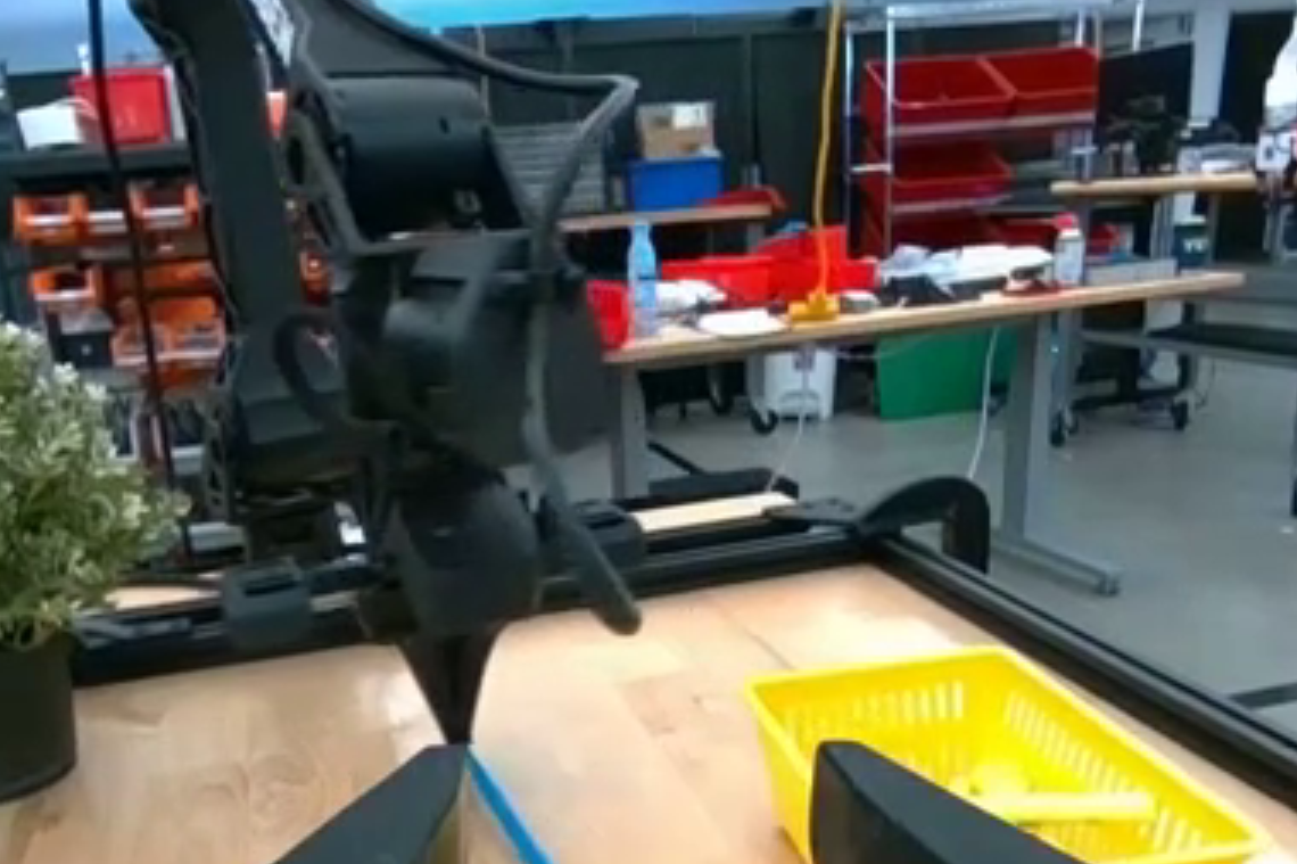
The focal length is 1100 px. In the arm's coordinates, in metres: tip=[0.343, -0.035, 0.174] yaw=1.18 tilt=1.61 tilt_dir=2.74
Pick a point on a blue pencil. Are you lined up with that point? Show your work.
Blue pencil: at (537, 862)
Where the gripper would land if lowered vertically: below the picture
Gap right in the picture ~ -0.025 m
Gap up in the picture ~ 0.274 m
Picture right, in the arm's axes = (cos(yaw), sin(yaw)) = (cos(1.18), sin(1.18)) = (0.381, 0.925)
Picture up, in the arm's axes = (-sin(yaw), cos(yaw)) = (-0.925, 0.381)
Move = gap right * picture right + gap up * picture up = -0.025 * (0.381, 0.925) + 0.274 * (-0.925, 0.381) = (-0.263, 0.081) m
New position = tip + move = (0.343, -0.035) + (-0.263, 0.081) = (0.080, 0.046) m
Distance to move = sqrt((-0.263)**2 + 0.081**2) = 0.275 m
Lined up (within 0.02 m)? 0.275 >= 0.02, so no
